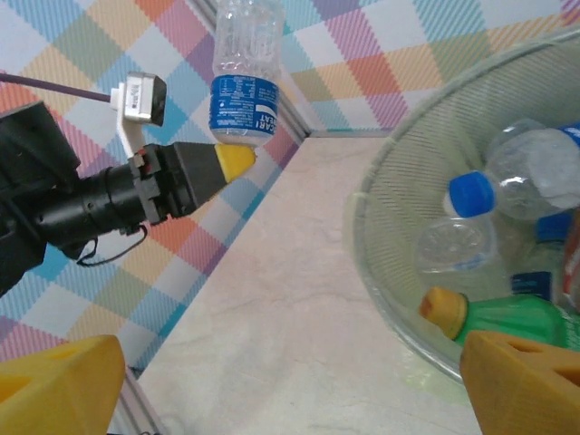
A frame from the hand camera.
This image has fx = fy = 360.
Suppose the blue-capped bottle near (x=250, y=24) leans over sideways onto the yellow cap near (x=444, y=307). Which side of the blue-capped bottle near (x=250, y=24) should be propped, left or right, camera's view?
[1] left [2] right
2
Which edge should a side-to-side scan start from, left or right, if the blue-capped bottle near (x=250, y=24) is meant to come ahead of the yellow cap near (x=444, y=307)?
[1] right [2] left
2
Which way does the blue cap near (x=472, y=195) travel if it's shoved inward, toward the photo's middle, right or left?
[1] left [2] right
1
